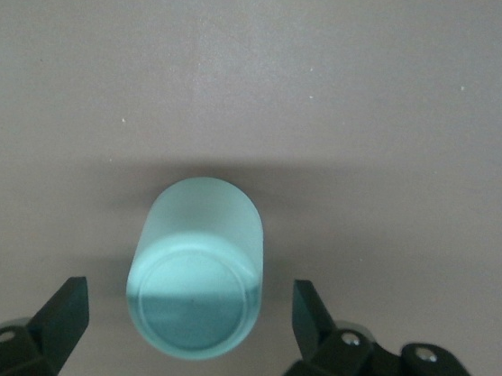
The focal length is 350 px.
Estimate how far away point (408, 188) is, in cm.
21.2
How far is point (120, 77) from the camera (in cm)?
21.2
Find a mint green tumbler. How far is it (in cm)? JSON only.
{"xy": [195, 277], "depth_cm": 13.5}
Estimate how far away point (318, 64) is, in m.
0.206
